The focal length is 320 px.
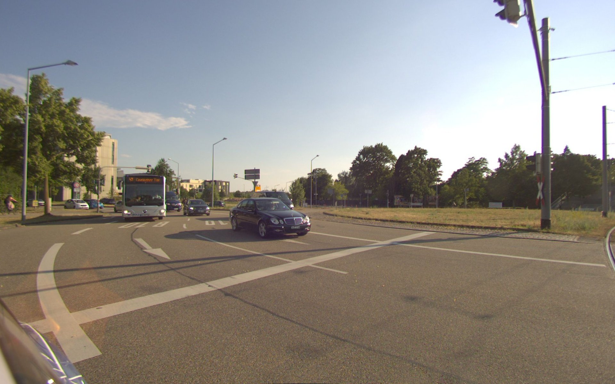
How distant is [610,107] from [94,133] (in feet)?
134

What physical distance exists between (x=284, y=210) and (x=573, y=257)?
8816mm

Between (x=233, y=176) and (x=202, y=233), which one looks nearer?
(x=202, y=233)

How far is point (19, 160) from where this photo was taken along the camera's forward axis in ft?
73.0

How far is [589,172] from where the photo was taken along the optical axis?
5830cm

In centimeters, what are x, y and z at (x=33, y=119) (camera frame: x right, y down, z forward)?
(-1852, -479, 2194)

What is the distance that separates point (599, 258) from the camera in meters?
7.54

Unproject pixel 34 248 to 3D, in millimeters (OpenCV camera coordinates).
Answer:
(-7788, 1626, 9260)

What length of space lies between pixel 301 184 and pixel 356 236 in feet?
197

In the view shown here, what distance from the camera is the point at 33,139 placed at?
2298cm

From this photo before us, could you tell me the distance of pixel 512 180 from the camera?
204 ft

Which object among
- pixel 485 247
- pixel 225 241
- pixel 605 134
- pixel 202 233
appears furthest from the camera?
pixel 605 134

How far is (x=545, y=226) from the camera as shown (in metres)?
13.1

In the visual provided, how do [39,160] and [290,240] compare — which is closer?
[290,240]

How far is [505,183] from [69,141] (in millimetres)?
69924

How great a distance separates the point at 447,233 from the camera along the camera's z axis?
12.9m

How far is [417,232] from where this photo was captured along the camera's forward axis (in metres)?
13.1

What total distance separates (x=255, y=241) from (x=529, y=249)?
26.6 ft

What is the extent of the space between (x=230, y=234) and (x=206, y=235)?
2.96ft

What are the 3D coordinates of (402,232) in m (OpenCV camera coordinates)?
(4.03, 1.64, 12.98)

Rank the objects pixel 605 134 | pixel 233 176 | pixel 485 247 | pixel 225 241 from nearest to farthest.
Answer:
pixel 485 247
pixel 225 241
pixel 605 134
pixel 233 176

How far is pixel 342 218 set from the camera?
69.2 ft
